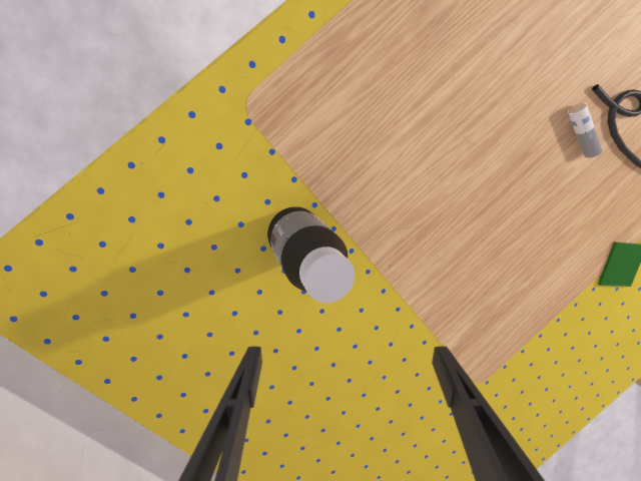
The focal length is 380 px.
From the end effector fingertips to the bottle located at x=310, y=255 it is eighty-four millimetres.
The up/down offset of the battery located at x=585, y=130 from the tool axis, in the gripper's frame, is forty-six millimetres up.
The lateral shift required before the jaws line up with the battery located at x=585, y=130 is two hundred twenty-three millimetres to the right.
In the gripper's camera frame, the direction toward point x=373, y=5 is up.
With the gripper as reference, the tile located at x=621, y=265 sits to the right.
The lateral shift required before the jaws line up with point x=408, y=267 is sixty-eight millimetres to the right.
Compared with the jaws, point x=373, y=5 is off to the right.
